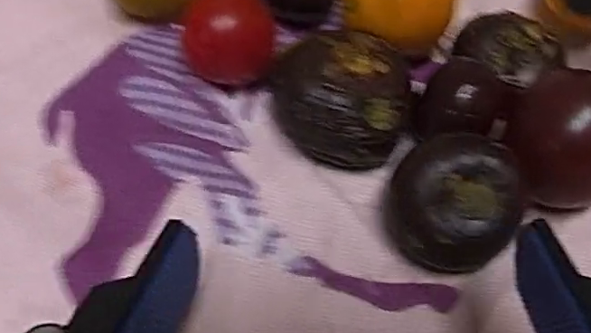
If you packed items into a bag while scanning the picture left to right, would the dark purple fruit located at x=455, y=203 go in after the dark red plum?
no
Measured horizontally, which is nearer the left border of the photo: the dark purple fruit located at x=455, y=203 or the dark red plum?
the dark purple fruit
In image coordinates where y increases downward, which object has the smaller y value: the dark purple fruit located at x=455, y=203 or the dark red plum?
the dark red plum
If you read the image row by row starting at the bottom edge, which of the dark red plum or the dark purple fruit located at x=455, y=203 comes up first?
the dark purple fruit
